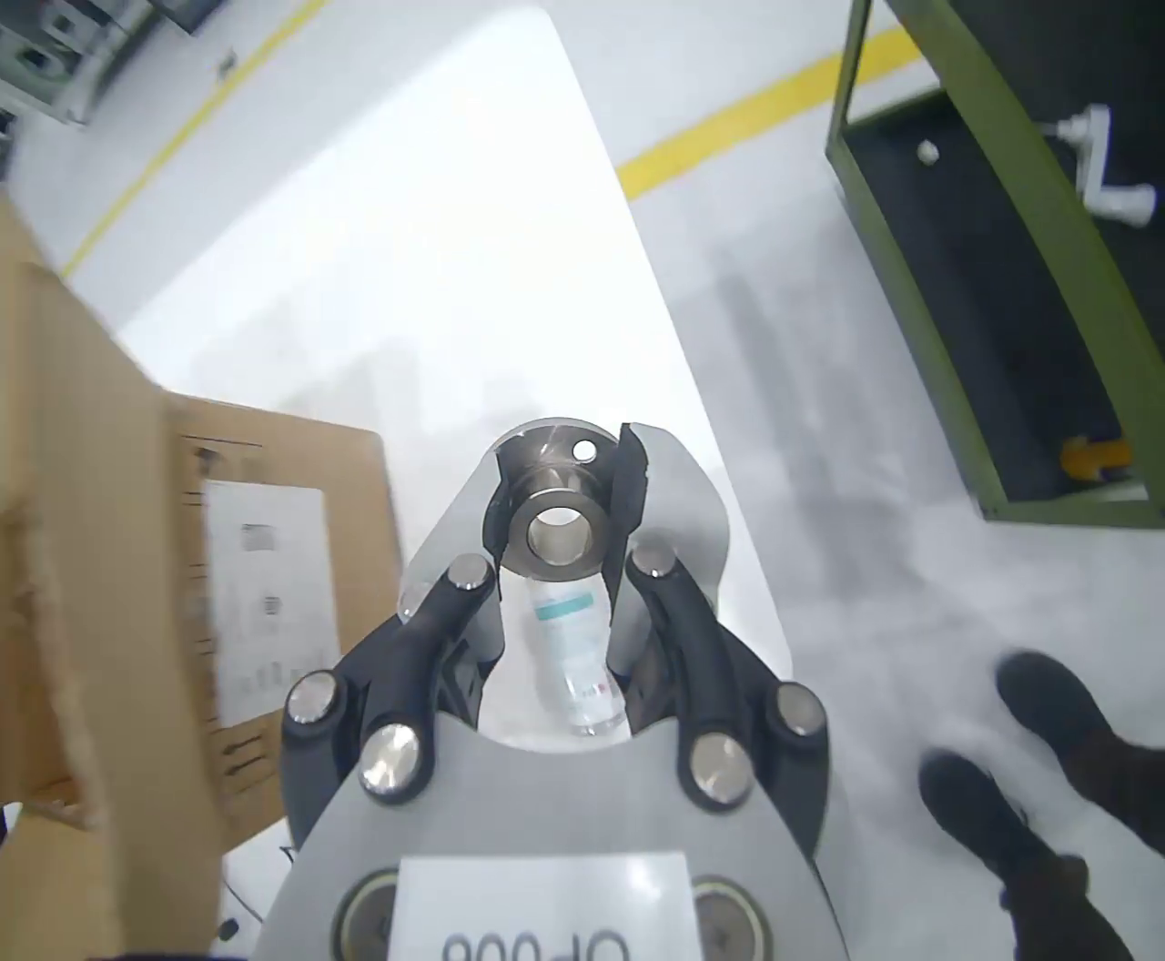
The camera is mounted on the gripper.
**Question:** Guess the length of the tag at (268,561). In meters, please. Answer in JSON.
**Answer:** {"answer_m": 0.127}

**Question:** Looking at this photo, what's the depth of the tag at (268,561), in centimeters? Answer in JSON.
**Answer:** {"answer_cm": 25.3}

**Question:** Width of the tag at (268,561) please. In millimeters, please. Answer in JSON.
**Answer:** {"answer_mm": 71}

